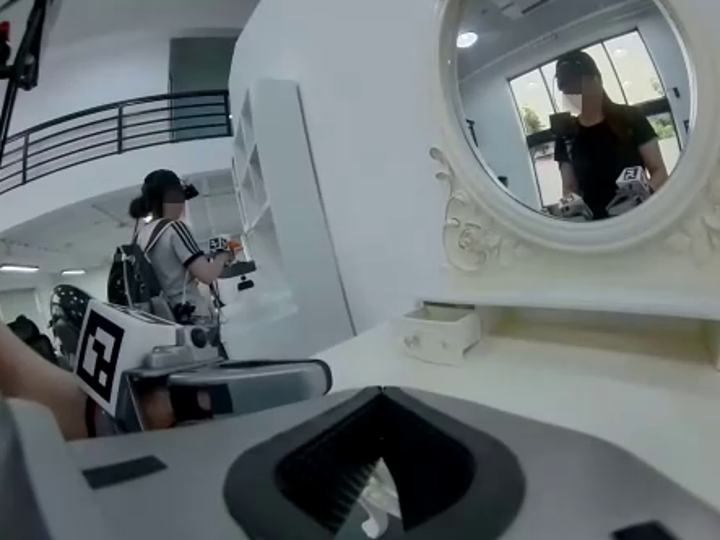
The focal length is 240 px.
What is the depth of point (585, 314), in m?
0.366
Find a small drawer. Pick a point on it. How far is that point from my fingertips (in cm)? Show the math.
Where the fingertips would meet: pixel (372, 375), depth ≈ 10.7 cm
Small drawer: pixel (439, 334), depth ≈ 41.2 cm
Ahead = object depth - fingertip depth = 41.2 - 10.7 = 30.5 cm
Right of the fingertips ≈ 9.7 cm
Down from the fingertips ≈ 7.6 cm
Distance = √(ahead² + right² + down²) = √(30.5² + 9.7² + 7.6²) = 32.9 cm
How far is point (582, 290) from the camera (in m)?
0.340
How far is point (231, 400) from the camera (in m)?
0.125
